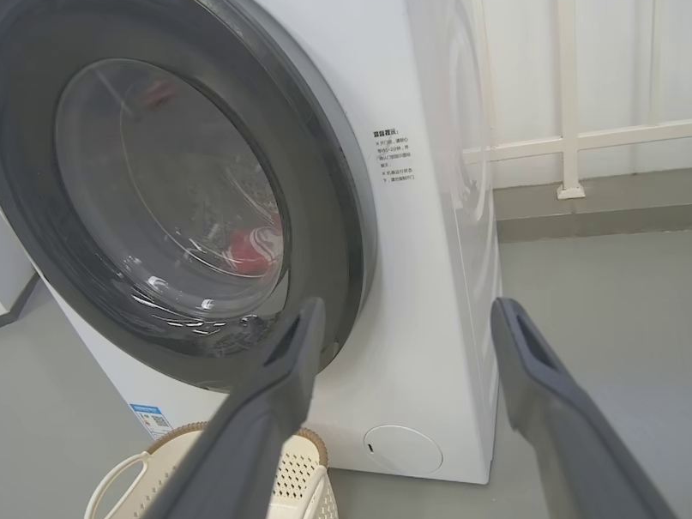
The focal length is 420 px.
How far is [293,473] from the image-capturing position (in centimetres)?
56.9

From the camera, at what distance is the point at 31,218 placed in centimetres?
51.1

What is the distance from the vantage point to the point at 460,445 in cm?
47.8

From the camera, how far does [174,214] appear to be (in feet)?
1.823

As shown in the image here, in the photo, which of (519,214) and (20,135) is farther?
(519,214)

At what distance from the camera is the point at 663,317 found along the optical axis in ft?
2.202

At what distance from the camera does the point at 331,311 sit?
388 mm

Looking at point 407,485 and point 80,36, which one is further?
point 407,485

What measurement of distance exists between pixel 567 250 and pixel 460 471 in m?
0.625

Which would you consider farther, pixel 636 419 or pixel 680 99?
pixel 680 99

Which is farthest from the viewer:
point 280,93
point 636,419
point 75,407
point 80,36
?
point 75,407

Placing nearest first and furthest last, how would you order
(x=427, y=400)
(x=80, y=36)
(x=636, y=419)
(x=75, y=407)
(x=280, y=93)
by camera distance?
(x=280, y=93) < (x=80, y=36) < (x=427, y=400) < (x=636, y=419) < (x=75, y=407)

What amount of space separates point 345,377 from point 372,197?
23.3 cm

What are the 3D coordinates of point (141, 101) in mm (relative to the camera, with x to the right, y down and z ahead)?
(-215, -167, 453)

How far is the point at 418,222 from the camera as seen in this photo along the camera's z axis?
355mm

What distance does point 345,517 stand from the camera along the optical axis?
0.549m

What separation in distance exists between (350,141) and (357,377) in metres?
0.273

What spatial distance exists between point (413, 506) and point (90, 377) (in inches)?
33.81

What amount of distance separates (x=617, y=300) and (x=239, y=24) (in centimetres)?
77.8

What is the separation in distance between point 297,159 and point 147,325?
33.3 cm

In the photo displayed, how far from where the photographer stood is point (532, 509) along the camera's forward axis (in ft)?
1.582

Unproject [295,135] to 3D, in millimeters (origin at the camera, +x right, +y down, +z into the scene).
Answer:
(-37, -94, 315)

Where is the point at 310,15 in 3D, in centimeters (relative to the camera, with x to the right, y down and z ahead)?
(-2.6, -18.2, 30.5)
